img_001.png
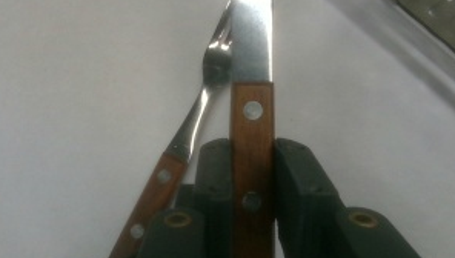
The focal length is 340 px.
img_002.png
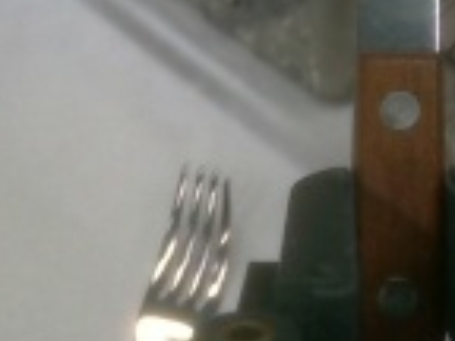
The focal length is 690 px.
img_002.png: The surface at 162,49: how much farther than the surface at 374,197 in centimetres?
18.3 cm
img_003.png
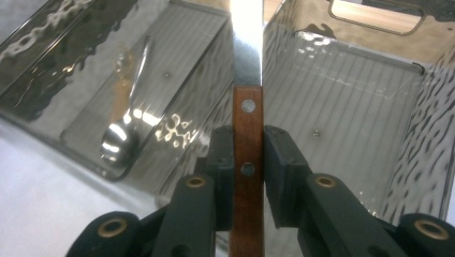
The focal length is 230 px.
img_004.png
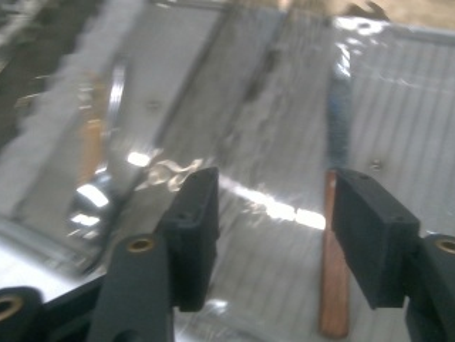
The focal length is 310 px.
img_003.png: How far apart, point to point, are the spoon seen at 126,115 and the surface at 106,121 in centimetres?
3.1 cm
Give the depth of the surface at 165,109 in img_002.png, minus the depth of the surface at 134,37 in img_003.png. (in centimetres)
-5.9 cm
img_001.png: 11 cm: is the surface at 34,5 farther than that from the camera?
yes
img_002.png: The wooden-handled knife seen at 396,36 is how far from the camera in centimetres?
8.7 cm
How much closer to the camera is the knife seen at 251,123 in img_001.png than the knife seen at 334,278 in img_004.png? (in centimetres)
9.5 cm
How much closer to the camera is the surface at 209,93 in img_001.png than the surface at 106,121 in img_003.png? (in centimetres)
10.0 cm
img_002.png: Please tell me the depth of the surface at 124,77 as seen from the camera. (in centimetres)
26.6 cm
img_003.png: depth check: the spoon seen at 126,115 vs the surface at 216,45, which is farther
the spoon seen at 126,115
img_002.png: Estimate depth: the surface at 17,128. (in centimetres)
26.6 cm
